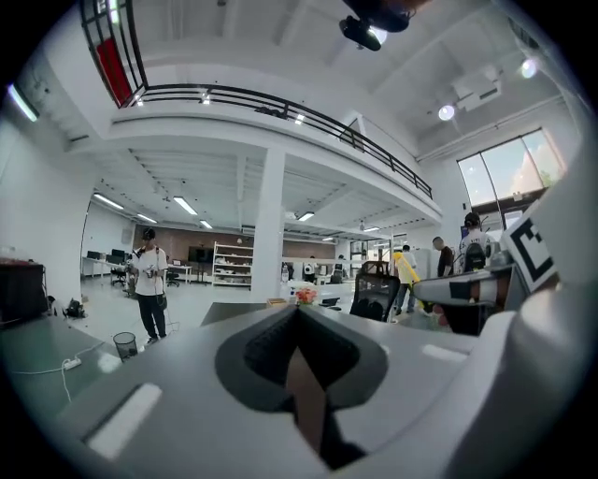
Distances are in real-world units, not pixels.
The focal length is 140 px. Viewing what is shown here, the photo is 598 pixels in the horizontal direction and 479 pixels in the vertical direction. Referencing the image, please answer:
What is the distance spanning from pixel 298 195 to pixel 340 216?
1769 mm

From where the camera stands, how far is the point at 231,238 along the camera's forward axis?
5172mm

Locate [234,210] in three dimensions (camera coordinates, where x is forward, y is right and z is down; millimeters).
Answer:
(3954, -1838, -861)

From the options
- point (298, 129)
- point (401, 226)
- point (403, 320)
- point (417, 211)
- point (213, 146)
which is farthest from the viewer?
point (401, 226)

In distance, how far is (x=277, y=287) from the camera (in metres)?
1.263

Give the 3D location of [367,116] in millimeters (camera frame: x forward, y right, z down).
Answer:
(2736, 1883, -3231)

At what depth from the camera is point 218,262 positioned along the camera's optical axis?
482.6 centimetres

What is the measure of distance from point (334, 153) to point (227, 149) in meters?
1.316

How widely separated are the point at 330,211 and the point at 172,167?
373.8 centimetres

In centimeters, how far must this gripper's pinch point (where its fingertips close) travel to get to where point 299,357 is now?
51.6

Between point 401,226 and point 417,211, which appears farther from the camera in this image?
point 401,226

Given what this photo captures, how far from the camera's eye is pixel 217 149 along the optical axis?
1.281 metres

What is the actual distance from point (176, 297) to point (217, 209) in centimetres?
282.4

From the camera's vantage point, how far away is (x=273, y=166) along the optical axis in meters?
1.336

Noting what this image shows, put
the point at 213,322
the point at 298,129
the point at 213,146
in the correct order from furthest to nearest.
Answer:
1. the point at 298,129
2. the point at 213,146
3. the point at 213,322

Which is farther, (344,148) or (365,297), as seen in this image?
(344,148)

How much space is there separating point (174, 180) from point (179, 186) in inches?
11.10

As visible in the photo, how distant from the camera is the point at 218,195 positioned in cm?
297.6

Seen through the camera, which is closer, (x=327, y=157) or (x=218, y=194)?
(x=327, y=157)

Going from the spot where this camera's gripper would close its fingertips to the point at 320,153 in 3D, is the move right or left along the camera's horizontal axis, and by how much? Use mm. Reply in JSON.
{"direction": "right", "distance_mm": 295}

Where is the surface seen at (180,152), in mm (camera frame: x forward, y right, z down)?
(1501, -1666, -1275)

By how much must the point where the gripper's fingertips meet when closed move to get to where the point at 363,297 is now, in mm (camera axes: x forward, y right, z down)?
(1149, 670, 526)

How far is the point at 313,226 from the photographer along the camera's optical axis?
162.6 cm

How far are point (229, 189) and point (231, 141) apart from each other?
1682 millimetres

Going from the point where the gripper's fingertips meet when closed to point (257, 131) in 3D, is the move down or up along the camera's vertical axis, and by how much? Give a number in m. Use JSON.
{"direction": "up", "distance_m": 1.254}

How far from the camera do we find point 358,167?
5.929 ft

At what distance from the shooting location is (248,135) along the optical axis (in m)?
1.263
